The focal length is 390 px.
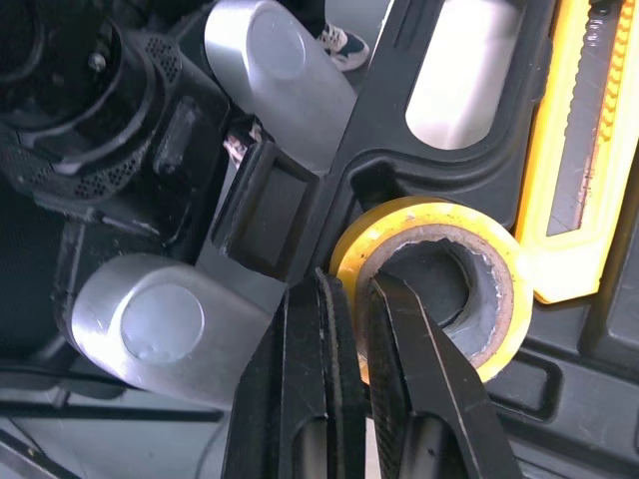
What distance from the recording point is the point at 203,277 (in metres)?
0.286

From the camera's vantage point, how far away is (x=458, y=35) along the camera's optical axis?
0.149 metres

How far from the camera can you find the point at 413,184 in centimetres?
11.4

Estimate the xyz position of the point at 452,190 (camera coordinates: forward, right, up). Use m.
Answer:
(0.114, 0.039, 0.013)

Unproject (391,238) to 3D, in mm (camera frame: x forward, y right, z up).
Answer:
(94, 17, 0)

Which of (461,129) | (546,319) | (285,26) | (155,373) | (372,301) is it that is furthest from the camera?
(285,26)

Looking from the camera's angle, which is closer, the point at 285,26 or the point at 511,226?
the point at 511,226

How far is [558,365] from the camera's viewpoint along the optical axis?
0.107 m

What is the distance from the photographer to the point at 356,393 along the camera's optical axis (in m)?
0.062

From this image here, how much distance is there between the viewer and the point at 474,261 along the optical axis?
0.340ft

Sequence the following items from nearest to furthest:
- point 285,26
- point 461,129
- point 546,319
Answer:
1. point 546,319
2. point 461,129
3. point 285,26

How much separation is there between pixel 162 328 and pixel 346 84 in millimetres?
302

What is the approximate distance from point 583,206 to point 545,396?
54 millimetres

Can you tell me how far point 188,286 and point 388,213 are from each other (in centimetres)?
21.5

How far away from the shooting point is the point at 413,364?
6.4 centimetres

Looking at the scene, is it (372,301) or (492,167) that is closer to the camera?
(372,301)

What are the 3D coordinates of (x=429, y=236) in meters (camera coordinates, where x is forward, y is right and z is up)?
(0.097, 0.027, 0.000)

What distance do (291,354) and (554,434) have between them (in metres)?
0.084

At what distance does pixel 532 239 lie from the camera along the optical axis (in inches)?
4.25

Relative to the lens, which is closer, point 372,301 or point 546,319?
point 372,301

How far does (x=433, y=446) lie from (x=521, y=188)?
0.274 ft

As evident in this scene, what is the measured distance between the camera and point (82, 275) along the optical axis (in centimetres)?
26.5
